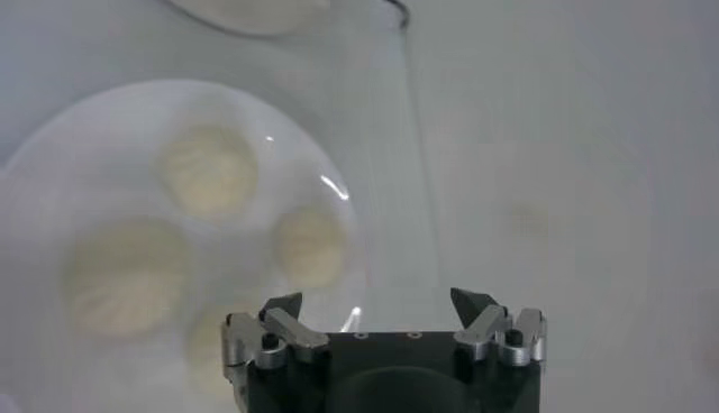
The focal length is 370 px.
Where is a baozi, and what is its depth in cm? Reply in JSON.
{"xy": [209, 170], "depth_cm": 33.7}
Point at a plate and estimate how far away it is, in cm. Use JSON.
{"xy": [66, 168], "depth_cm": 25.3}
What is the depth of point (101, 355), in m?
0.257
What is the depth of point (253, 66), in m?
0.402
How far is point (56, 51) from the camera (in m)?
0.280
